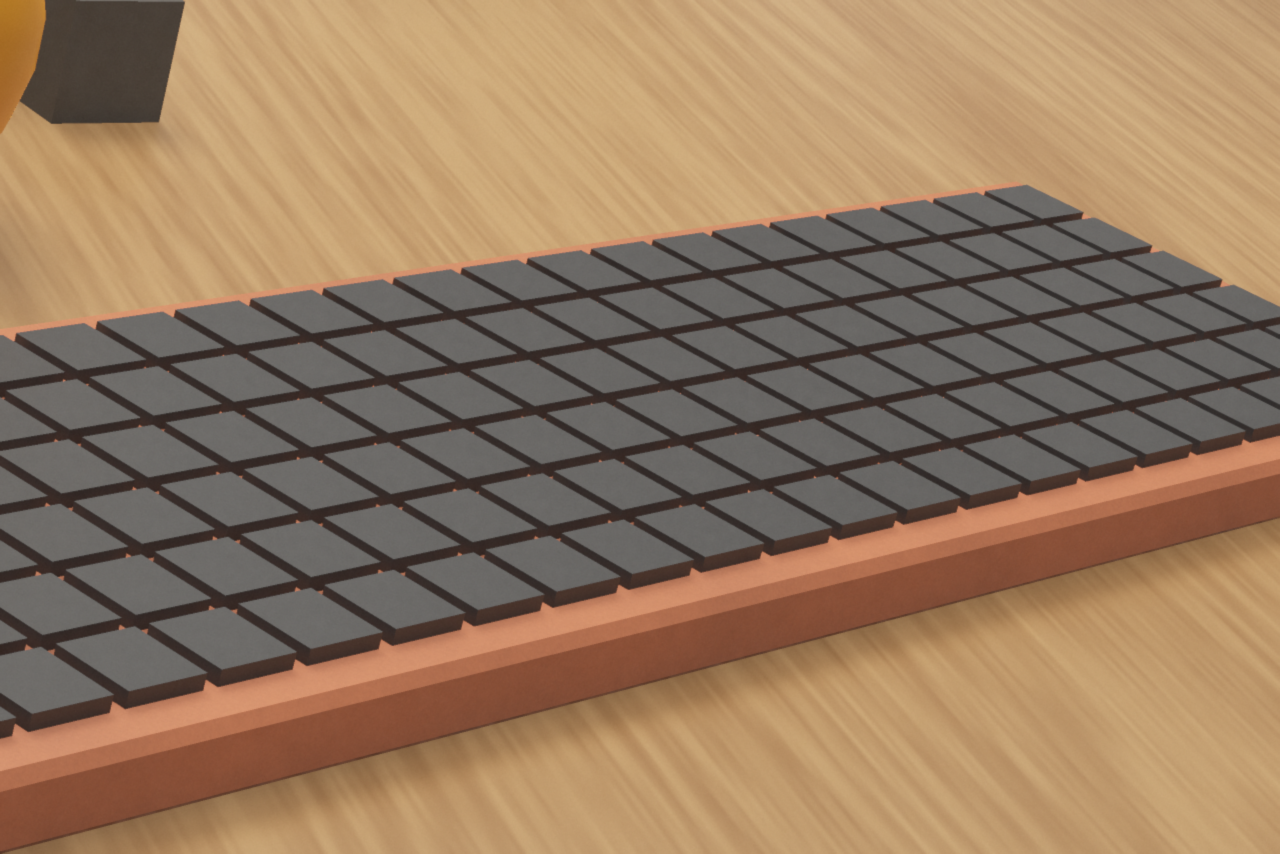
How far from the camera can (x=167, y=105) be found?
967 millimetres

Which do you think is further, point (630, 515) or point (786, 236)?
point (786, 236)

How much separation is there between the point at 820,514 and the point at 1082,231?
0.690 ft

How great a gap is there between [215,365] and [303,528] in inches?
2.58

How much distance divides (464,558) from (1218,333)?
0.260 m

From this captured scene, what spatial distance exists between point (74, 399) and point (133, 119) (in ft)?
0.663

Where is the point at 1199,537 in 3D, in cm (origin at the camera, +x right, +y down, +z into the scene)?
(10.7, 2.1, 87.3)

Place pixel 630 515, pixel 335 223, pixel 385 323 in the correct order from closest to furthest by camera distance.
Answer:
pixel 630 515
pixel 385 323
pixel 335 223

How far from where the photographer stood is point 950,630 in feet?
2.635

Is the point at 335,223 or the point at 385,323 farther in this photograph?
the point at 335,223

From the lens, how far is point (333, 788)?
68.6cm

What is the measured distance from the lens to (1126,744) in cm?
77.5

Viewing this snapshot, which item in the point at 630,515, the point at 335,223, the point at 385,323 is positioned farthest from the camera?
the point at 335,223

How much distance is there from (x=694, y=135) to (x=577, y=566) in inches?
12.19

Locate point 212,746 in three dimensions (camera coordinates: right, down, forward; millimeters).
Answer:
(-62, 47, 665)

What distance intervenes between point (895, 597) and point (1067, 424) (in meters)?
0.086

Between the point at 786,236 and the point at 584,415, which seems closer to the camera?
the point at 584,415

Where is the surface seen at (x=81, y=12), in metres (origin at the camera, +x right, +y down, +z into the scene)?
(-0.114, -0.085, 0.930)

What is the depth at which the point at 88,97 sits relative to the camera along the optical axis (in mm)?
941

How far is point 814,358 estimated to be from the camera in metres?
0.869

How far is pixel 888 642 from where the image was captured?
0.791 meters

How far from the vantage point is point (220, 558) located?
0.712 meters

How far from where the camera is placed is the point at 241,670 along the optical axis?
679 millimetres
